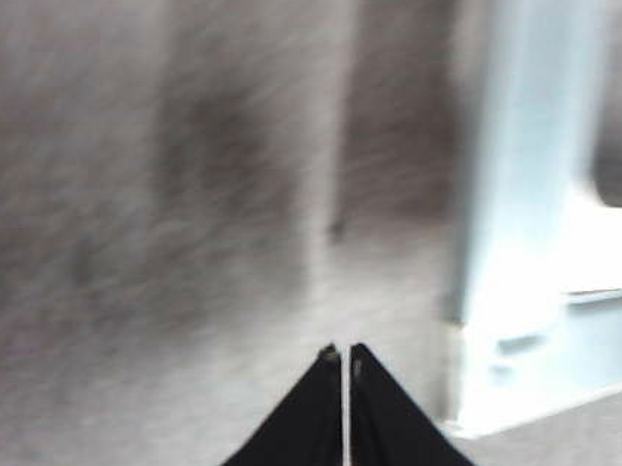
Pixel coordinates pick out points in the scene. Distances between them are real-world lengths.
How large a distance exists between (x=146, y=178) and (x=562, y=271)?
8.0cm

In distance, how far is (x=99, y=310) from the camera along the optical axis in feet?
0.38

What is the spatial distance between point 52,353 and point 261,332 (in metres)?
0.04

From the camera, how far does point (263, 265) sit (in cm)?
13.5

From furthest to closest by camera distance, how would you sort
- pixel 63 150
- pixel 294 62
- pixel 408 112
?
1. pixel 408 112
2. pixel 294 62
3. pixel 63 150

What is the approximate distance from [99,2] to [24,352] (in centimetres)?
5.7

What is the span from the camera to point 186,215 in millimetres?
123

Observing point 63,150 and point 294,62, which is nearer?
point 63,150

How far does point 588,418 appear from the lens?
242 mm

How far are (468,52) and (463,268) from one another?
0.07 metres

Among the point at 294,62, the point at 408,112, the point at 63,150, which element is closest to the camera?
the point at 63,150

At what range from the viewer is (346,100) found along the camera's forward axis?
139 mm

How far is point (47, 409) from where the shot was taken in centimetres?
11.4

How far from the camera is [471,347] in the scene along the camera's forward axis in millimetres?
113

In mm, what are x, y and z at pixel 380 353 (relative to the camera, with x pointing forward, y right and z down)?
(161, 17, 29)

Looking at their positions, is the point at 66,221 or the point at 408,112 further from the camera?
the point at 408,112

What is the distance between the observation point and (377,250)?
0.503ft

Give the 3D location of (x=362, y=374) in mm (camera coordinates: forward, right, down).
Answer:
(105, 8, 22)

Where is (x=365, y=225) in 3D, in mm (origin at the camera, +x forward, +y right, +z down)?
(150, 12, -2)

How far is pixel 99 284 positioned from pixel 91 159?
21 millimetres

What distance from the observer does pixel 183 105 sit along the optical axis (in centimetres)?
11.8

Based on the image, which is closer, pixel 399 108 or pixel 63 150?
pixel 63 150
